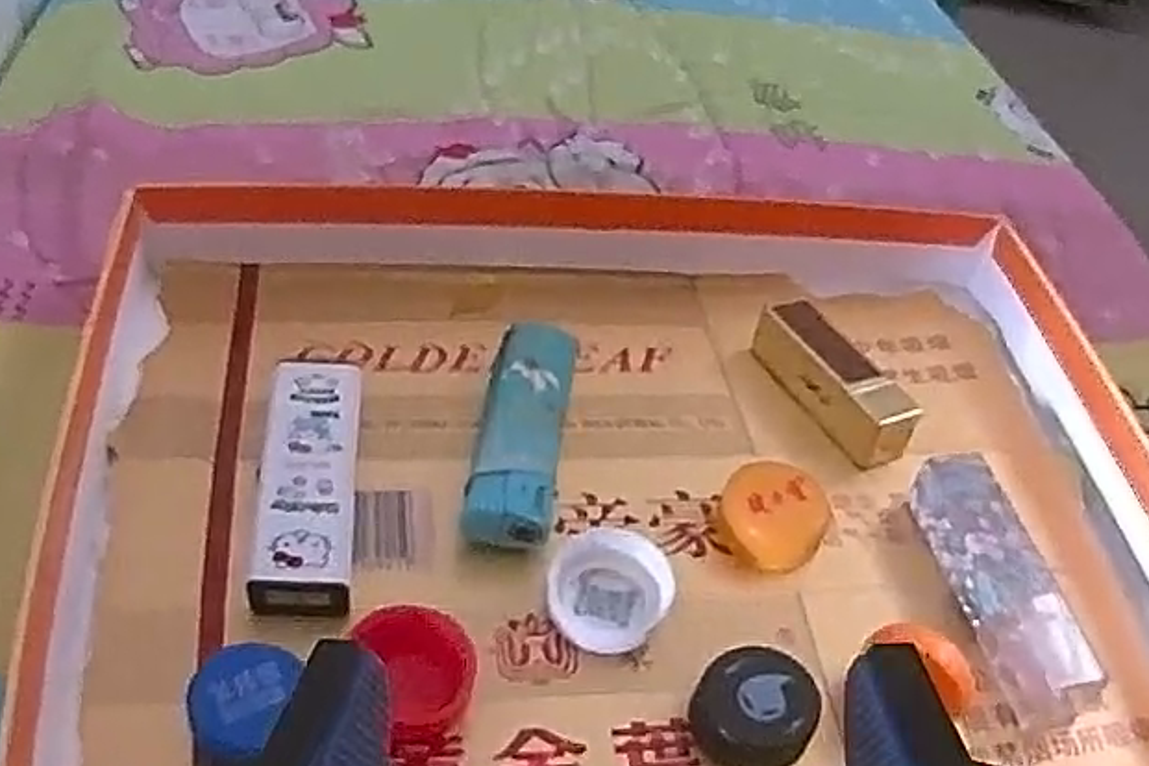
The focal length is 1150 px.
If the black cap at (753, 711) is tapped gently on its right side as the camera sees it, so it shifts a bit, are the teal lighter and the black cap at (753, 711) closer together or further apart afterwards? Closer together
If a reach ended at the black cap at (753, 711) instead of the teal lighter, which way must the arm go to fix it, left or right? Left
With scissors working up from the picture's bottom, which of the teal lighter or the red cap at (424, 644) do they reach first? The red cap
In a mirror-image copy of the picture, is the red cap at (424, 644) farther left than the white cap at (609, 587)? No
